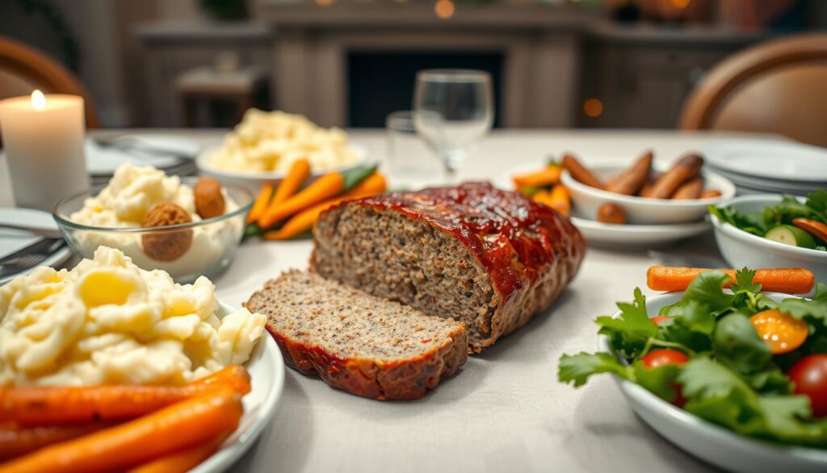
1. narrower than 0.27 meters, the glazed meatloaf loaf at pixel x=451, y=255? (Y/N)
Y
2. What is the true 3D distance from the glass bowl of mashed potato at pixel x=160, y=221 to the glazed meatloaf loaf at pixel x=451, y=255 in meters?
0.224 meters
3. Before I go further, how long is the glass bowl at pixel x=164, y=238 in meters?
0.135 meters
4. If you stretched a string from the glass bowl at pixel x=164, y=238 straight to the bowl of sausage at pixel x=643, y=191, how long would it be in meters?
0.437 meters
